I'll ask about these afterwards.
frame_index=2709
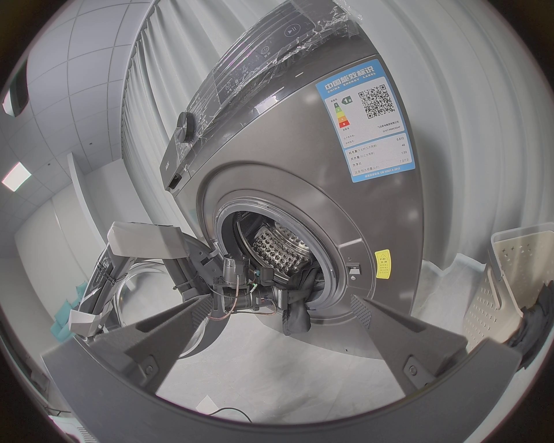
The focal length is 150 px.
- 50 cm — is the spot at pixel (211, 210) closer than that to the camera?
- Yep.
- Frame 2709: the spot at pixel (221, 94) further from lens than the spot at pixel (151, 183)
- Nope.
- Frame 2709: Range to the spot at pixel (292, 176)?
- ~18.8 cm.
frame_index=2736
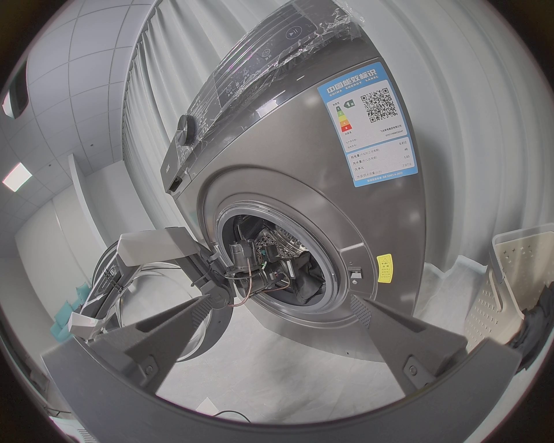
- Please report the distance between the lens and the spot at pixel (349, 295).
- ~24.1 cm.
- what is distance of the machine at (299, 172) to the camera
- ~17.6 cm.
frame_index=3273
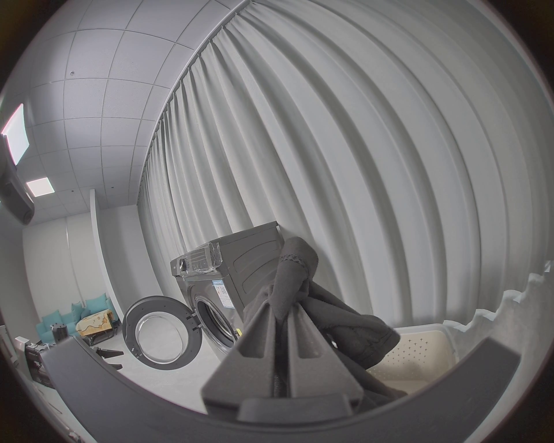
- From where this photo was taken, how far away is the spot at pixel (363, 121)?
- ~48.3 cm.
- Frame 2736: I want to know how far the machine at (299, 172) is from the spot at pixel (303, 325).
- ~43.6 cm.
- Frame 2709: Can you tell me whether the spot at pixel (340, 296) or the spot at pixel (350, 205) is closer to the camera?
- The spot at pixel (350, 205).
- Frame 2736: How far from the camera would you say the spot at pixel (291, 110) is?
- ~13.8 cm.
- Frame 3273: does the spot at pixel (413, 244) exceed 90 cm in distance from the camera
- Nope.
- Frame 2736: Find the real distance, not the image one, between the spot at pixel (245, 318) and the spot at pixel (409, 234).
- ~91.6 cm.
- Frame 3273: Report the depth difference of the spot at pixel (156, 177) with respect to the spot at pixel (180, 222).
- ~38.4 cm.
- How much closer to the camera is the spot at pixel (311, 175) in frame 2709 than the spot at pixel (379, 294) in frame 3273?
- 42.3 cm.
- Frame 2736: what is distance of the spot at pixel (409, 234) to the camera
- ~13.7 cm.
